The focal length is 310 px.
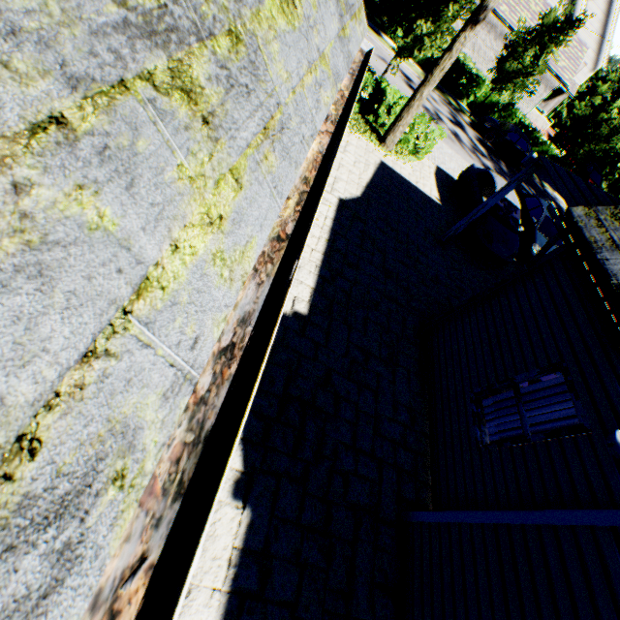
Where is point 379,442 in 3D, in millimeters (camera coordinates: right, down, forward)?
(1178, 2249, 5273)

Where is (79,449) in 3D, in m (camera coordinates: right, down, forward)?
(-0.43, 0.26, 0.58)

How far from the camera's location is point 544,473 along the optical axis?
158 inches

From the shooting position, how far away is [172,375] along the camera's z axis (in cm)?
79

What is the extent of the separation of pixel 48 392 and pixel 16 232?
0.28 m

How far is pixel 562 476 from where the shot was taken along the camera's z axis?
12.6ft

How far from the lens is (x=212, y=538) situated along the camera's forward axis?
3516 millimetres

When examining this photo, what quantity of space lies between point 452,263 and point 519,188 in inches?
611

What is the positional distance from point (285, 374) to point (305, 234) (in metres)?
3.70

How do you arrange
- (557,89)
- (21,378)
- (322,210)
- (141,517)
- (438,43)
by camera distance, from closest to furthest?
(21,378) < (141,517) < (322,210) < (438,43) < (557,89)

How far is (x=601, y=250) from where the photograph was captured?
4551mm

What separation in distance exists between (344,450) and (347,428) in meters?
0.35

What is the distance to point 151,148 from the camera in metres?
0.79

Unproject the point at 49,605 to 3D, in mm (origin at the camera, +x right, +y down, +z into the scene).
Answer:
(-435, 495, 518)

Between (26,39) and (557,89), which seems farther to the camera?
(557,89)

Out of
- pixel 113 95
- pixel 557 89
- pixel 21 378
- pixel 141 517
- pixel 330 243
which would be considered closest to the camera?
pixel 21 378

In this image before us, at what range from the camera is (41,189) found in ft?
1.83

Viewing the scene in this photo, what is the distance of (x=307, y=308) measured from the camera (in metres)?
5.95

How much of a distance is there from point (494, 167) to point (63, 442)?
24.9m

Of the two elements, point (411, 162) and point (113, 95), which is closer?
point (113, 95)

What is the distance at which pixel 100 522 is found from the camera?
0.60 m

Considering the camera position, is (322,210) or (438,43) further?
(438,43)

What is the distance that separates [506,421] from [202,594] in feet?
16.2
